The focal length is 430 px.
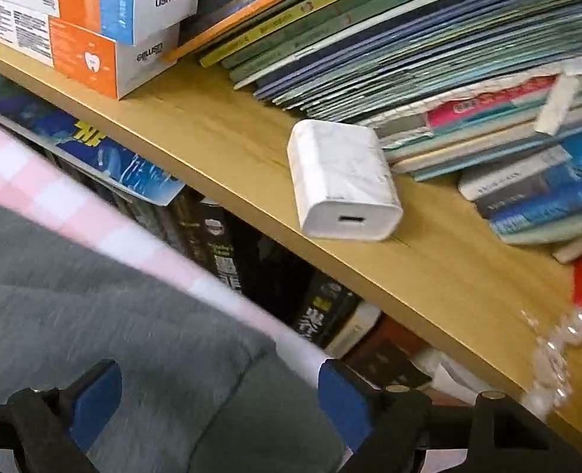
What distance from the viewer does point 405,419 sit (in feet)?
0.262

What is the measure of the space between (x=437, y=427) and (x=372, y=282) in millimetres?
112

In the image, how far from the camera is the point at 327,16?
0.190 metres

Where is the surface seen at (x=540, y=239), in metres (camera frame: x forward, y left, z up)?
(0.212, -0.136, 0.000)

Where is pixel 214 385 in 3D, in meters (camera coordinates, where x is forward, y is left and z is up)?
(0.163, 0.029, -0.058)

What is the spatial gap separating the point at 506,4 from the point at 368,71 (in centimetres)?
7.5

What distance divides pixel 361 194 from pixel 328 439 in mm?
100

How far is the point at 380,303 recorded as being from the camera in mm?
196

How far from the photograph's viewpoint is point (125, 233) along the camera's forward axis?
217 mm

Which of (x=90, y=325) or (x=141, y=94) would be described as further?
(x=141, y=94)

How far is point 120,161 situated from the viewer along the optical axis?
1.030 ft

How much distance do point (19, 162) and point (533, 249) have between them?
306mm

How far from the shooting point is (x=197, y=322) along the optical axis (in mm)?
176

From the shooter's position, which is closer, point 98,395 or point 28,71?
point 98,395

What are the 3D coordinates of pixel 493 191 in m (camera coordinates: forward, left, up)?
(0.220, -0.109, 0.025)

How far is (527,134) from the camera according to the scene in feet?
0.596

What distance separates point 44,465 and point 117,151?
0.968 feet

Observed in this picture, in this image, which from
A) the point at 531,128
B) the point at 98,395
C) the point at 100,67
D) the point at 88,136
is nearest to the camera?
the point at 98,395

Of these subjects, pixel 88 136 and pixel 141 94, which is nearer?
pixel 141 94

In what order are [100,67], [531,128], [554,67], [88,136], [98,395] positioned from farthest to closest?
[88,136]
[100,67]
[531,128]
[554,67]
[98,395]

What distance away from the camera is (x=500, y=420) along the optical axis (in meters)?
0.079

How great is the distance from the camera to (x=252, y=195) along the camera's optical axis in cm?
20.2

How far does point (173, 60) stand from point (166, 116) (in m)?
0.046
